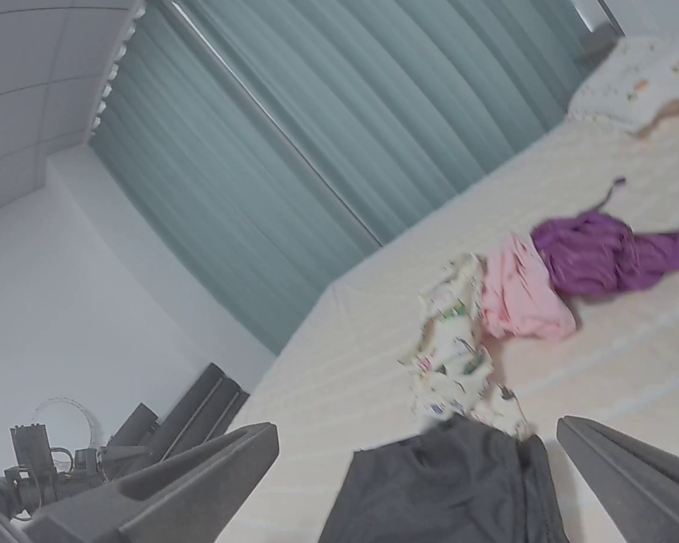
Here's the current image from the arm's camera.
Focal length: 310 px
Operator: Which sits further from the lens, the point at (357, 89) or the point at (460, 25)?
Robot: The point at (357, 89)
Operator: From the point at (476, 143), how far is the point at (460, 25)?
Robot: Approximately 631 mm
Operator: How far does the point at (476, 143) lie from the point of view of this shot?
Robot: Approximately 1461 mm
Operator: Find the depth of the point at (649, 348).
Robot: Approximately 212 mm
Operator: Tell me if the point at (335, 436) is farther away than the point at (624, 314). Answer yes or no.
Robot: Yes
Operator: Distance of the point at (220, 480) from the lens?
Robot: Approximately 68 mm
